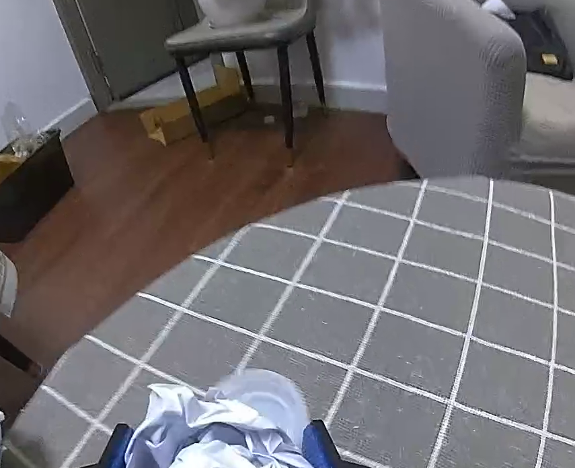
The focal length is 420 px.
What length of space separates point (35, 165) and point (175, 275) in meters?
1.368

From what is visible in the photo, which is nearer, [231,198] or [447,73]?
[447,73]

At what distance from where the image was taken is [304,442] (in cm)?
10.5

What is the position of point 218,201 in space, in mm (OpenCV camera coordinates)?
(-199, -97, 1200)

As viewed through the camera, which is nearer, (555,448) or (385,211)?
(555,448)

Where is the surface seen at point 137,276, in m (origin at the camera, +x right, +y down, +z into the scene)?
(-0.377, 0.101, 0.993)

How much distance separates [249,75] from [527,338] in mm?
1606

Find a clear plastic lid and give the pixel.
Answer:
(267, 391)

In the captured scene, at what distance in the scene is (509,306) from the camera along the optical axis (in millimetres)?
169

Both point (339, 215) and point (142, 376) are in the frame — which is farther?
point (339, 215)

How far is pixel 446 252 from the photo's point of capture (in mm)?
197

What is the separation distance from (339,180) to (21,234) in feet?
3.509

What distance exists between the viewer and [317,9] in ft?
4.560

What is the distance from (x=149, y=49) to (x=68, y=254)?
166.1 cm

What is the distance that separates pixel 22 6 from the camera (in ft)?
5.019

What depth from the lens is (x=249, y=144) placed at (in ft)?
4.799

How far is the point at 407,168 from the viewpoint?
1.235 m

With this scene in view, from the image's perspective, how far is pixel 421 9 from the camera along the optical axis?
28.39 inches
